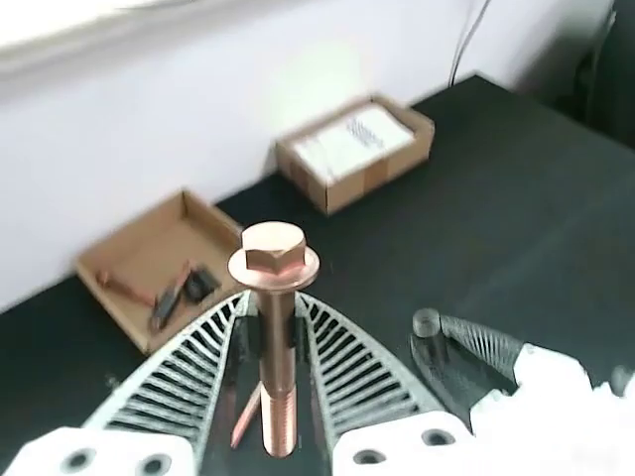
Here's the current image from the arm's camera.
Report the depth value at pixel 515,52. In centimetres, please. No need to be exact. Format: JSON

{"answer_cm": 85}

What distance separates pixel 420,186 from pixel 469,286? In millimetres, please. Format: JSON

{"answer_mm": 165}

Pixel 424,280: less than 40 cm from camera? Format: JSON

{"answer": false}

